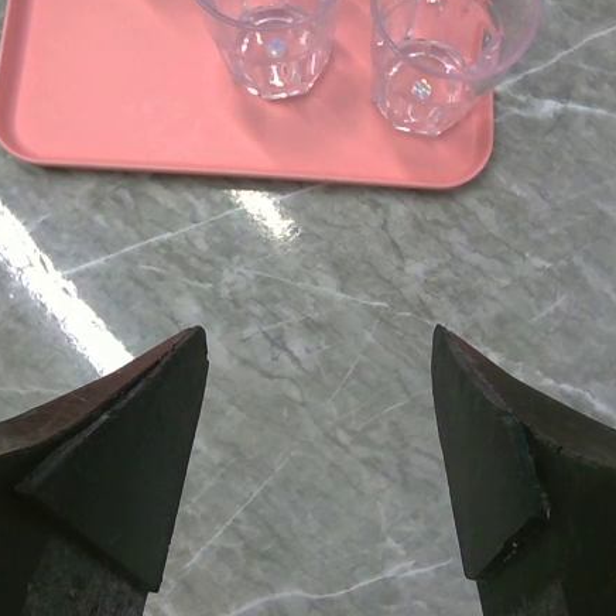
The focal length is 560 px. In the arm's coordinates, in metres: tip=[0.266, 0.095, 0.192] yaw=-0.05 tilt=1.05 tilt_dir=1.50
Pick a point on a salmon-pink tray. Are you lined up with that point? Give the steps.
Salmon-pink tray: at (113, 79)
Where the gripper would land if it went straight down: (316, 360)
Gap right in the picture ≈ -0.131 m
Gap up in the picture ≈ 0.174 m
Picture right, in the arm's axes = (cos(yaw), sin(yaw)) = (cos(-0.05), sin(-0.05)) = (0.999, -0.050)
Picture up, in the arm's axes = (-sin(yaw), cos(yaw)) = (0.050, 0.999)
Move = gap right * picture right + gap up * picture up = -0.131 * (0.999, -0.050) + 0.174 * (0.050, 0.999) = (-0.122, 0.180) m
Goal = tip + move = (0.266, 0.095) + (-0.122, 0.180) = (0.144, 0.275) m
Distance to move = sqrt((-0.122)^2 + 0.180^2) = 0.217 m
Lined up (within 0.02 m)? 0.217 >= 0.02, so no
